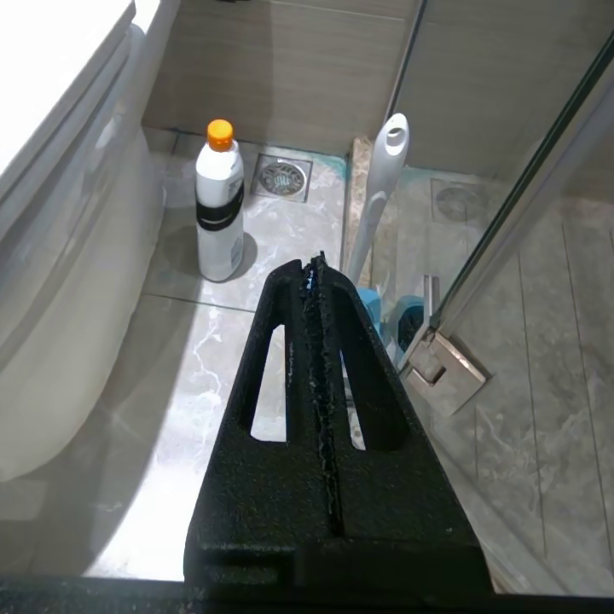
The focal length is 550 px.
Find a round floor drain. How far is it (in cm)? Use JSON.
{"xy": [282, 180], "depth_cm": 95.7}
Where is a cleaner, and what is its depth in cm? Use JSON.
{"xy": [218, 184], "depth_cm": 67.5}
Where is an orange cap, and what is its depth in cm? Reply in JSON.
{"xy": [218, 133], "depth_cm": 64.2}
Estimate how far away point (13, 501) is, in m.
0.667
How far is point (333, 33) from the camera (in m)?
0.798
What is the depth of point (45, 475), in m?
0.683
